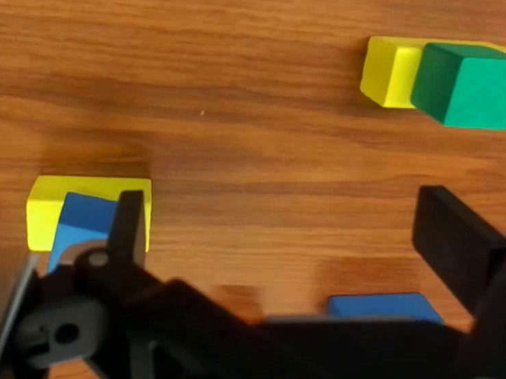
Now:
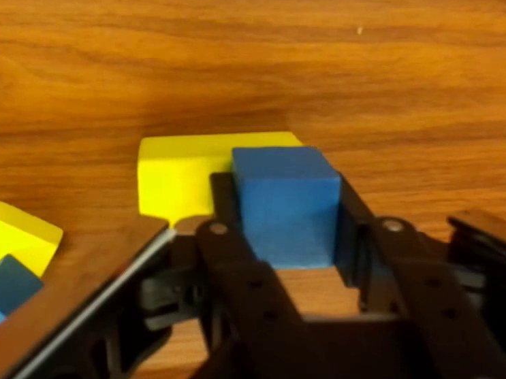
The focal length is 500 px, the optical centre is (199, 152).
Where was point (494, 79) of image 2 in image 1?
[300, 153]
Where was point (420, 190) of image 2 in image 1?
[246, 226]
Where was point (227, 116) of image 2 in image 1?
[103, 164]
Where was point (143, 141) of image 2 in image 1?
[38, 178]
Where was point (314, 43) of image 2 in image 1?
[168, 119]
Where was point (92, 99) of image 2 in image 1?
[1, 144]
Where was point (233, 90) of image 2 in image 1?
[108, 147]
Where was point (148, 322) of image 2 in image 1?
on the gripper
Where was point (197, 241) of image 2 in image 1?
on the gripper
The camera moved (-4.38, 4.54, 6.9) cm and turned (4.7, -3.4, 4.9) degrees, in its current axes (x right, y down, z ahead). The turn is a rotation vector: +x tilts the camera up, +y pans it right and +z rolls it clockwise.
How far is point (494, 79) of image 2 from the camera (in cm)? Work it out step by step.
In image 1: (300, 153)
Lens distortion: small
Corrected for the turn = (300, 153) rotated by (-4.7, 3.4, -4.9) degrees = (333, 184)
Parallax in x = 333 − 494 = -161 px
Pixels from centre = 333 − 199 = 134 px
Depth = (focal length × move right − pixels from centre × move ahead) / parallax = (500 × (-4.38) − 134 × 6.9) / (-161) = (-2190 − 924.6) / (-161) = -3114.6 / (-161) = 19.3 cm
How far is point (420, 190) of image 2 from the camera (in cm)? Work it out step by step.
In image 1: (246, 226)
Lens distortion: small
Corrected for the turn = (246, 226) rotated by (-4.7, 3.4, -4.9) degrees = (285, 264)
Parallax in x = 285 − 420 = -135 px
Pixels from centre = 285 − 199 = 86 px
Depth = (focal length × move right − pixels from centre × move ahead) / parallax = (500 × (-4.38) − 86 × 6.9) / (-135) = (-2190 − 593.4) / (-135) = -2783.4 / (-135) = 20.6 cm
